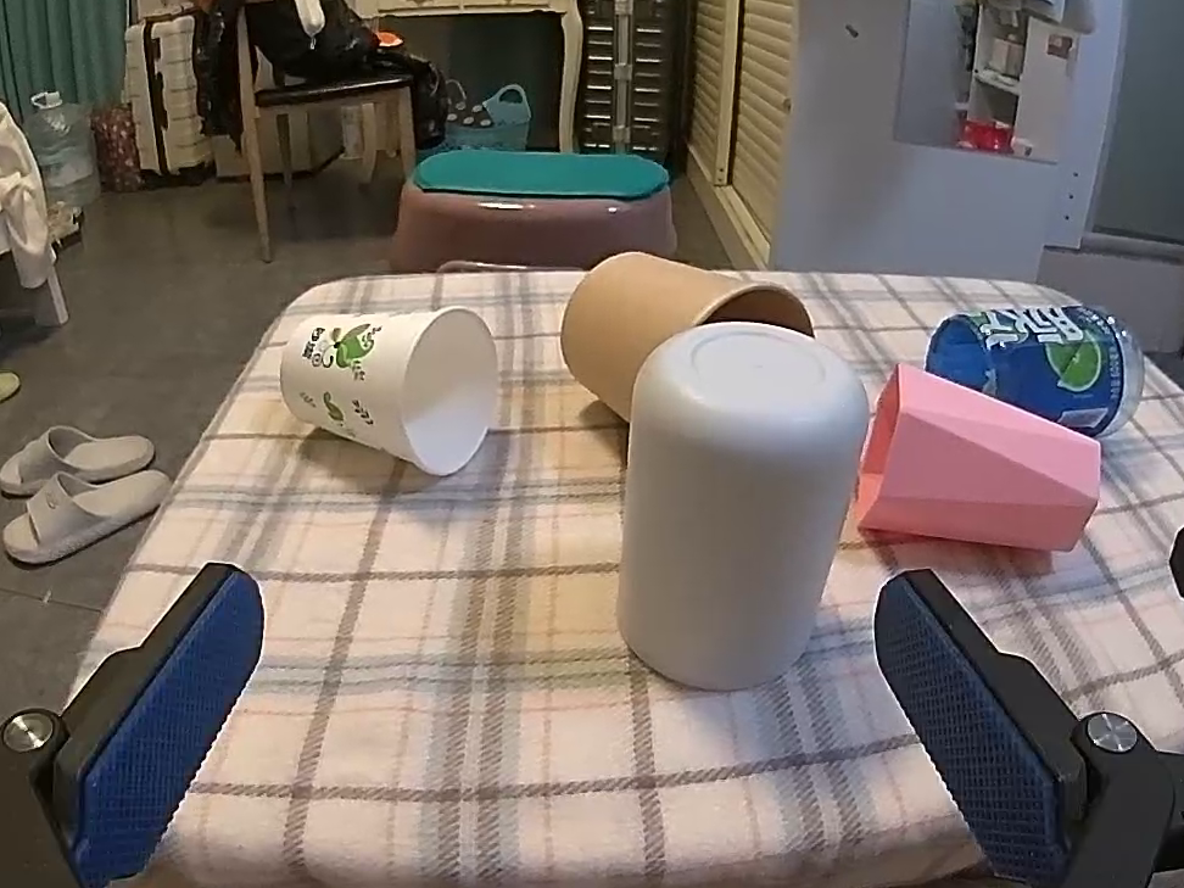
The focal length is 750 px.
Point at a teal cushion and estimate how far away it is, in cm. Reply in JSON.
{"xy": [475, 172], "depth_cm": 89.5}
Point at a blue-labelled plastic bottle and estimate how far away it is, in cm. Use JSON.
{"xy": [1065, 364], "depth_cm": 29.9}
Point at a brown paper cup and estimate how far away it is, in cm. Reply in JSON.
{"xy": [638, 299], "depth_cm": 31.4}
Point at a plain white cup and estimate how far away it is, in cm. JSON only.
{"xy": [747, 436], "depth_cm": 18.4}
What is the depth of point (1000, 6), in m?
1.093
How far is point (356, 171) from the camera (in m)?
2.572
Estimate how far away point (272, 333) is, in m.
0.434
